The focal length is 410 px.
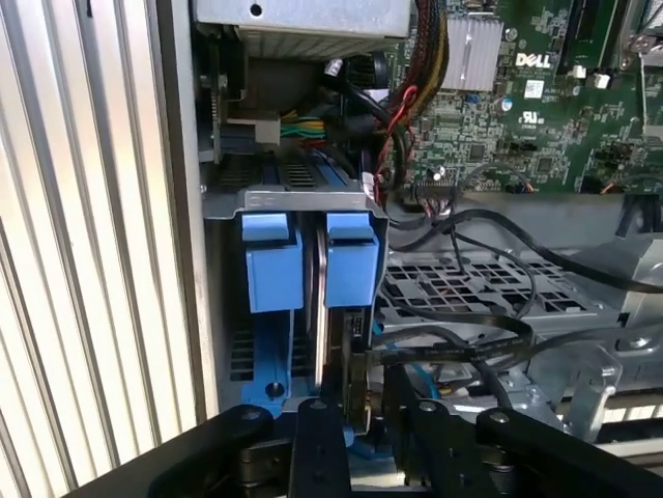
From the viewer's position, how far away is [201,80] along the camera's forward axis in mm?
139

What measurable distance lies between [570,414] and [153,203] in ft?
0.98

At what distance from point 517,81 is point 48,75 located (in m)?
0.30

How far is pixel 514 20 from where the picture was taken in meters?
0.26

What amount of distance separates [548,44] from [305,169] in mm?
202

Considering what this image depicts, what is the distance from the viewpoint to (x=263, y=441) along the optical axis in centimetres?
9.5

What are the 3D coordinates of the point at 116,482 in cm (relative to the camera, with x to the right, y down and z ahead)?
(-3.9, 4.2, 7.4)

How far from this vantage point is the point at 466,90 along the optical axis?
27.6 centimetres

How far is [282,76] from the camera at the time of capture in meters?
0.26

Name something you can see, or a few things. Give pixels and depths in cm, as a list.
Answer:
- disk (334, 342): 17.9 cm

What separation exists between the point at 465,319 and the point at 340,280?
128mm

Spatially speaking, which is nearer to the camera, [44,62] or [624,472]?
[624,472]

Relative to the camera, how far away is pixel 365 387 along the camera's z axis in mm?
182

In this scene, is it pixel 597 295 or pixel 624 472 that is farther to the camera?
pixel 597 295

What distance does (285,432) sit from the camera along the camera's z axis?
98 mm

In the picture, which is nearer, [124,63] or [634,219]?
[124,63]

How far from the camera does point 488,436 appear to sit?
0.300 ft

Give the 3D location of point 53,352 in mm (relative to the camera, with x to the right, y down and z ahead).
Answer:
(-216, 76, 316)
